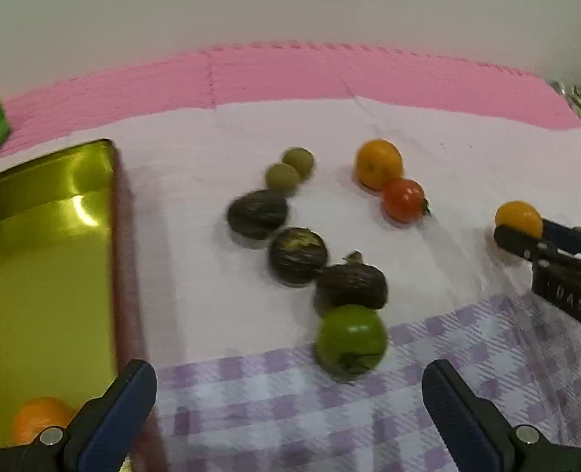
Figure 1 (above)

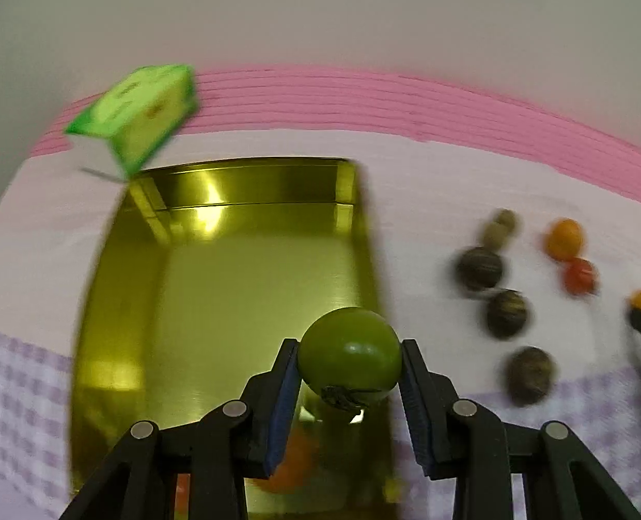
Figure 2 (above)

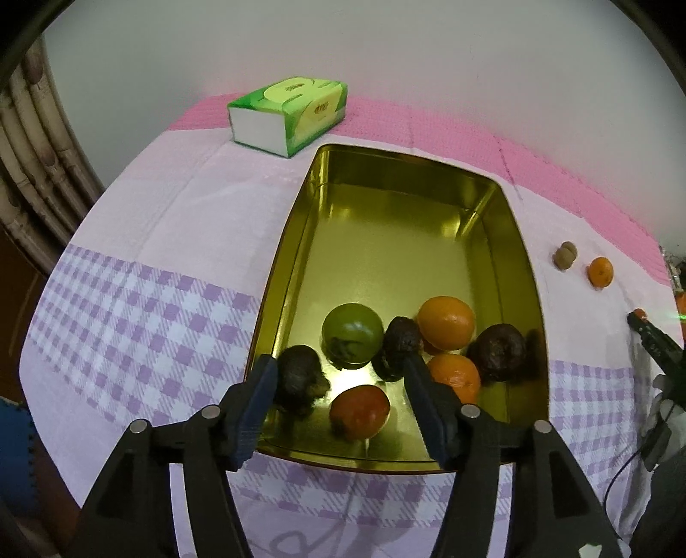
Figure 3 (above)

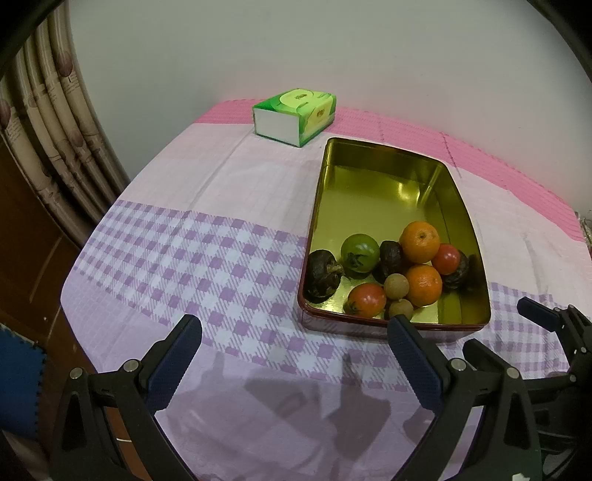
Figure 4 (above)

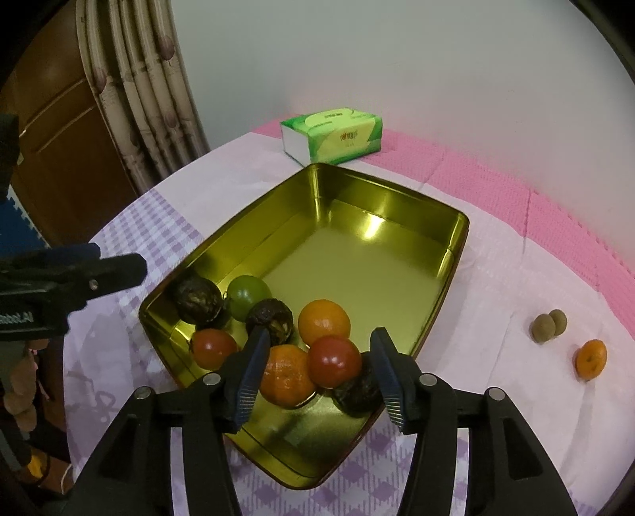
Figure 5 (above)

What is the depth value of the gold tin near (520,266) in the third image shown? 17.2 cm
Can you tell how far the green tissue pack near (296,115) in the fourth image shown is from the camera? 30.2 cm
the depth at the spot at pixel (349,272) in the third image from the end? 20.5 cm
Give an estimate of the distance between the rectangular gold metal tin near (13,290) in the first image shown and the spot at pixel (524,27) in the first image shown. 77.4 cm
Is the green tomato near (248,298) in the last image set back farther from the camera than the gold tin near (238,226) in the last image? No
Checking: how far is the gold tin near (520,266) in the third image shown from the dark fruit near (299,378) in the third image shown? 17.9 cm
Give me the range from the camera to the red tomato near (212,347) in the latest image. 15.3 cm
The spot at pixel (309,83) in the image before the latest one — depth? 42.5 cm
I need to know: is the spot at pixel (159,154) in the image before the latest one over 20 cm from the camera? Yes
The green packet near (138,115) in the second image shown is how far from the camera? 24.8 cm
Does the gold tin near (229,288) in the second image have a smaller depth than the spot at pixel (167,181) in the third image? Yes
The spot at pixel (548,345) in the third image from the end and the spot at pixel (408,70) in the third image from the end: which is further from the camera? The spot at pixel (408,70) in the third image from the end
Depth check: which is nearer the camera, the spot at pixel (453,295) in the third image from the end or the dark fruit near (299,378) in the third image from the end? The dark fruit near (299,378) in the third image from the end
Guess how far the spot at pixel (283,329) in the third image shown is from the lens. 17.8 cm
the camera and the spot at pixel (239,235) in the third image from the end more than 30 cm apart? No
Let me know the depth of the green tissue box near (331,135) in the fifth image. 30.2 cm
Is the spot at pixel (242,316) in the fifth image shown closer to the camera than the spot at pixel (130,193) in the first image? Yes
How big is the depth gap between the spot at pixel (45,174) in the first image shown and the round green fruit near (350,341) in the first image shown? 5.1 cm
